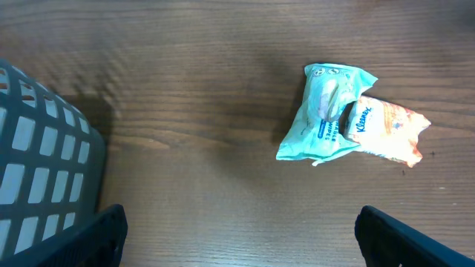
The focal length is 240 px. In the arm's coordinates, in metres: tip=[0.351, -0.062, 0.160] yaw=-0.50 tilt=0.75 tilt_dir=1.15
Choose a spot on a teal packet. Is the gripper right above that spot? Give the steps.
Teal packet: at (314, 141)
Where the gripper would land: (249, 211)
Gap right in the image ≈ 0.062 m
Gap up in the image ≈ 0.064 m
Image right, in the arm's axes = (cos(yaw), sin(yaw)) = (cos(-0.50), sin(-0.50)) = (0.878, -0.479)
Image up, in the arm's axes = (-sin(yaw), cos(yaw)) = (0.479, 0.878)
Move = gap right × image right + gap up × image up = 0.062 × (0.878, -0.479) + 0.064 × (0.479, 0.878) = (0.085, 0.026) m
Target = tip + move = (0.351, -0.062) + (0.085, 0.026) = (0.436, -0.036) m
Distance to move = √(0.085² + 0.026²) = 0.089 m
Lined up (within 0.02 m)? 0.089 ≥ 0.02, so no
